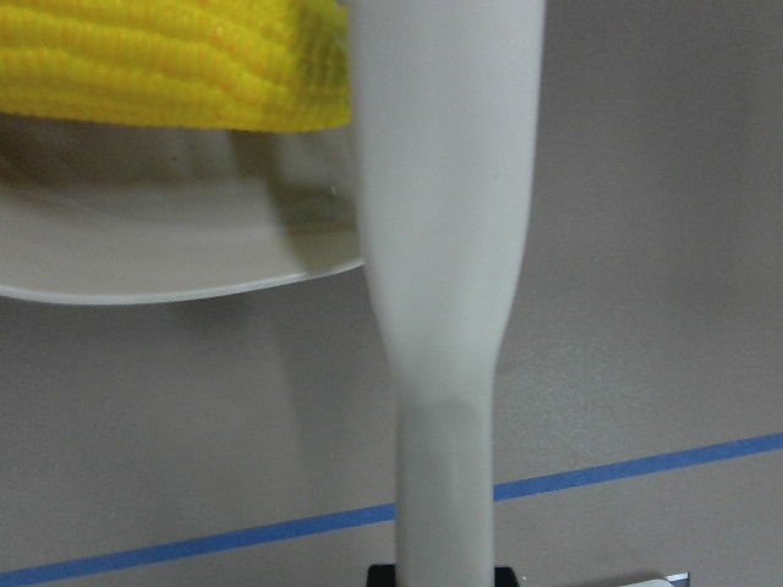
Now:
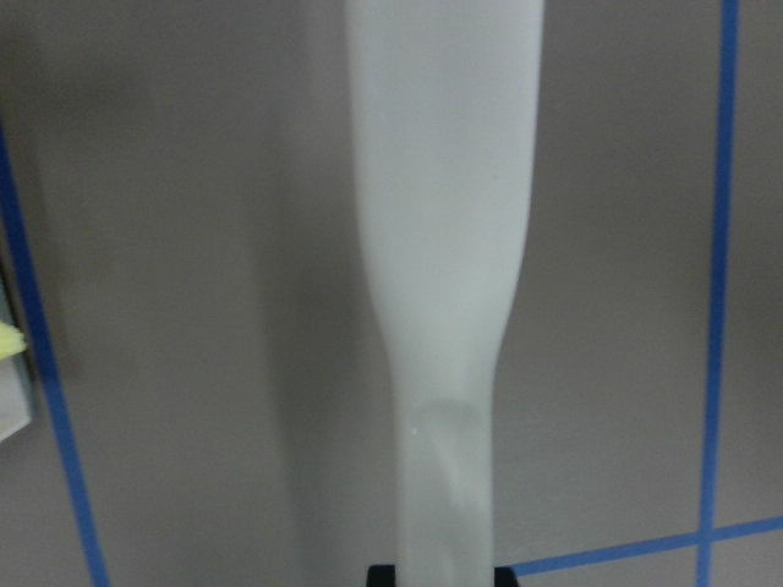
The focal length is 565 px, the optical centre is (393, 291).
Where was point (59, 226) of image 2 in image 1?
out of view
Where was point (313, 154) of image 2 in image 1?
out of view
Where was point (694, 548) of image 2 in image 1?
out of view
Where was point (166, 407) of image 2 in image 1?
[544, 196]
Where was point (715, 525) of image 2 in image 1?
out of view
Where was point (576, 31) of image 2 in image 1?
out of view
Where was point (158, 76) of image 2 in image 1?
out of view
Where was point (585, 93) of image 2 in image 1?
out of view
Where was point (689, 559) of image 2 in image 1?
out of view
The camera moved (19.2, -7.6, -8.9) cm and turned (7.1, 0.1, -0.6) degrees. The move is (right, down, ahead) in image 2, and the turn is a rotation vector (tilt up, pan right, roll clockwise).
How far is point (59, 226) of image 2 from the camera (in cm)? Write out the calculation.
Match in image 1: out of view, so can't triangulate
Estimated depth ≈ 29.5 cm
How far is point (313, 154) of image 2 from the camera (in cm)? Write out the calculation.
Match in image 1: out of view, so can't triangulate
Estimated depth ≈ 30.0 cm
